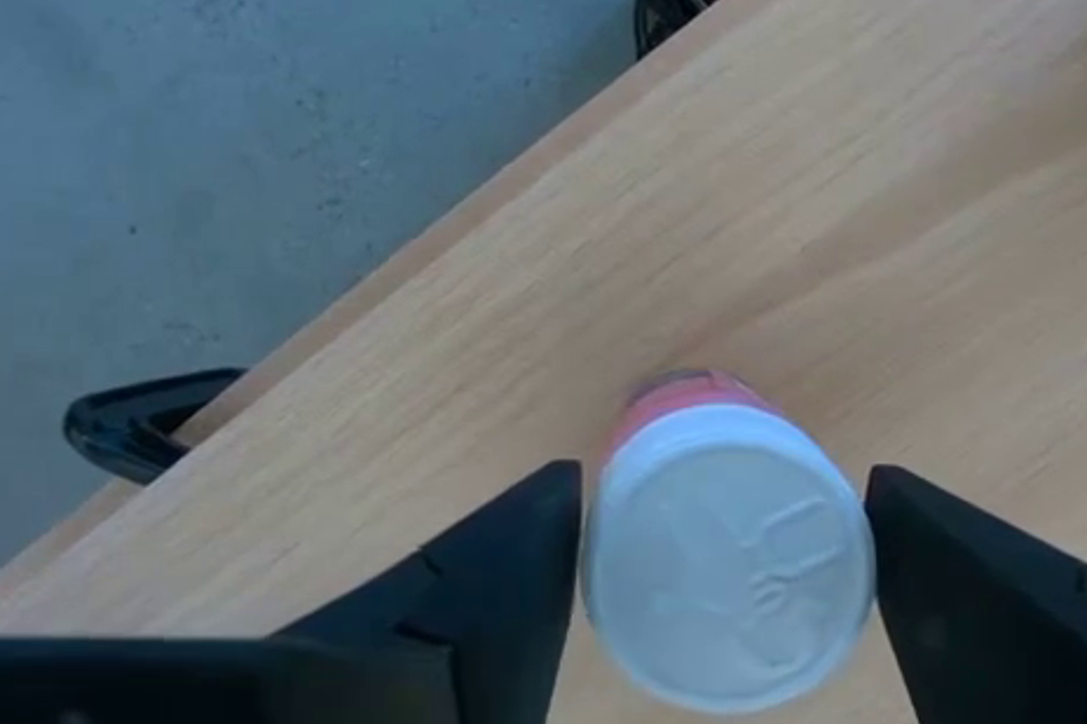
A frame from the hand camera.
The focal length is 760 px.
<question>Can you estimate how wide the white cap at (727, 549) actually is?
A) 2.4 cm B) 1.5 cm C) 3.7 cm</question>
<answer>C)</answer>
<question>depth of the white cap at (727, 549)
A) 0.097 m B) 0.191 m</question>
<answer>A)</answer>
